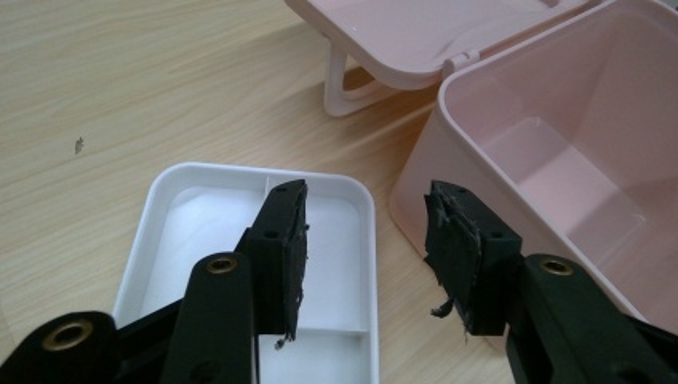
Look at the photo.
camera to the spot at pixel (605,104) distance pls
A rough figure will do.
302 mm
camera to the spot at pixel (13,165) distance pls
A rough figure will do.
263 mm
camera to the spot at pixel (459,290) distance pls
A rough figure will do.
83 mm
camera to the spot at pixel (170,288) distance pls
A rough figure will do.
236 mm
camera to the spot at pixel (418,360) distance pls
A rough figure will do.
235 mm
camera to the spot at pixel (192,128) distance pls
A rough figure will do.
298 mm
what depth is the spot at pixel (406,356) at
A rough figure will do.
235 mm
